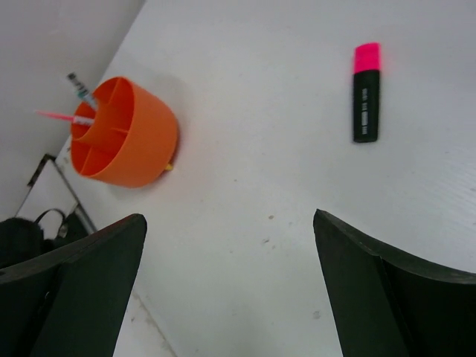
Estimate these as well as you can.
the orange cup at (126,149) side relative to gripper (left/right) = Left.
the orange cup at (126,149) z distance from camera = 36.0 centimeters.
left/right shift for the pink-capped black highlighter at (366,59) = 13.5 centimeters right.
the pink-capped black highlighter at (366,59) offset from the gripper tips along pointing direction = 20.3 centimeters.
